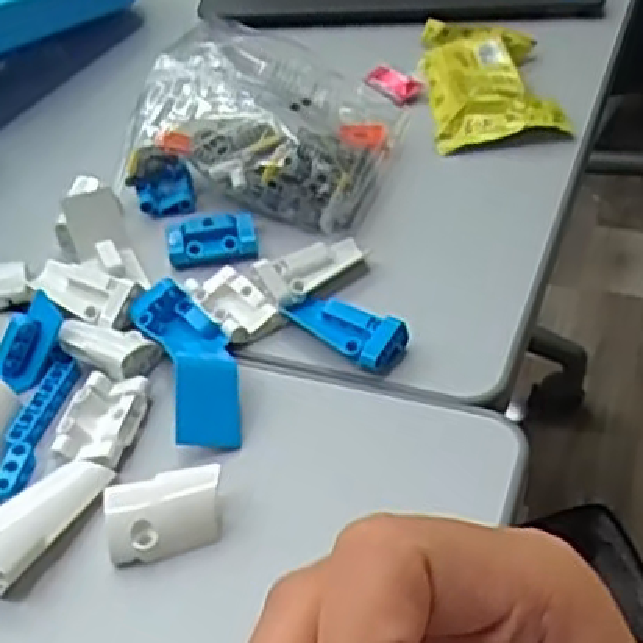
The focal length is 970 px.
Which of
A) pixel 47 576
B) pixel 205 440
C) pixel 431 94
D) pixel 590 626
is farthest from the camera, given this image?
pixel 431 94

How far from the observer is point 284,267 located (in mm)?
528

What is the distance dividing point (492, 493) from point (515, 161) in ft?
0.880

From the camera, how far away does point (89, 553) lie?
401 millimetres

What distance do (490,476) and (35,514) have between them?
196 millimetres

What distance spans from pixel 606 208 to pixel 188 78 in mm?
1052

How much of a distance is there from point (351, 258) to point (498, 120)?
156mm

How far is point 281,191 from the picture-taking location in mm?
561

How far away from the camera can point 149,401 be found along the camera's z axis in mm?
468

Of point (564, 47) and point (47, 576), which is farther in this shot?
point (564, 47)

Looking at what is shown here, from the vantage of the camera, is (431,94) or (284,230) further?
(431,94)

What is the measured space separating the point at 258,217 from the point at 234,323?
0.100m

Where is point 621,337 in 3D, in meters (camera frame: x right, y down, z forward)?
(0.423, 0.023, 1.358)

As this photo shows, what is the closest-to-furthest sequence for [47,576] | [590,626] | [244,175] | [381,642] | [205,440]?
1. [381,642]
2. [590,626]
3. [47,576]
4. [205,440]
5. [244,175]

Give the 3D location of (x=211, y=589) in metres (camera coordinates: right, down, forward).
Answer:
(-0.045, 0.109, 0.396)

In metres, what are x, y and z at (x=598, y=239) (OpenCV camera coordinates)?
(0.423, -0.125, 1.475)

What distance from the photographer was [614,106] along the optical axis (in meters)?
1.662

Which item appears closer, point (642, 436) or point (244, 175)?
point (244, 175)

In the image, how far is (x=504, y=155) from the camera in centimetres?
61.7

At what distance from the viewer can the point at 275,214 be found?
0.570 meters

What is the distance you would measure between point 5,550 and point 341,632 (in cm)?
26.8

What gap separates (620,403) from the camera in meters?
1.288

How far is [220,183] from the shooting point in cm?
57.2
